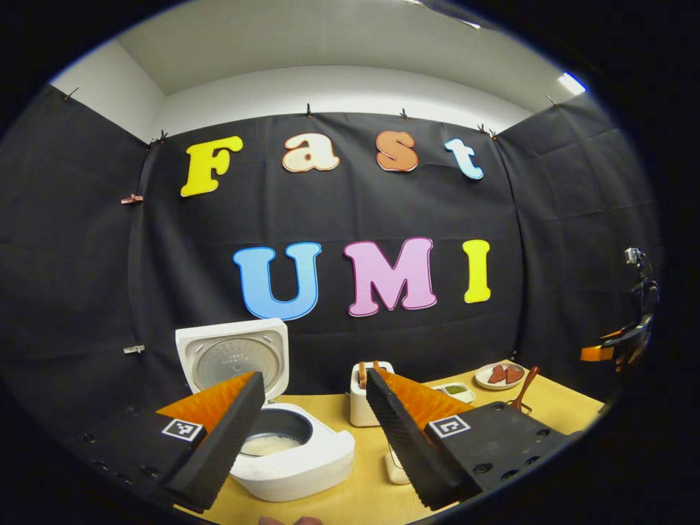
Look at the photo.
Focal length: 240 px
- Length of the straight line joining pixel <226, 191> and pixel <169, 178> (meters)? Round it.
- Roughly 0.35 meters.
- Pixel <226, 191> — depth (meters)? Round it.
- Pixel <226, 191> sits about 0.83 meters away.
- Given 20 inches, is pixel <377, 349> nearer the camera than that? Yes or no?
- No
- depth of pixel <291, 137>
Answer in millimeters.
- It's about 894 millimeters away.
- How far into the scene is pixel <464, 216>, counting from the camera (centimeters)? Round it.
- Roughly 94 centimeters from the viewpoint.
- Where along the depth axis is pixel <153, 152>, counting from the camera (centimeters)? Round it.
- The camera is 76 centimeters from pixel <153, 152>.
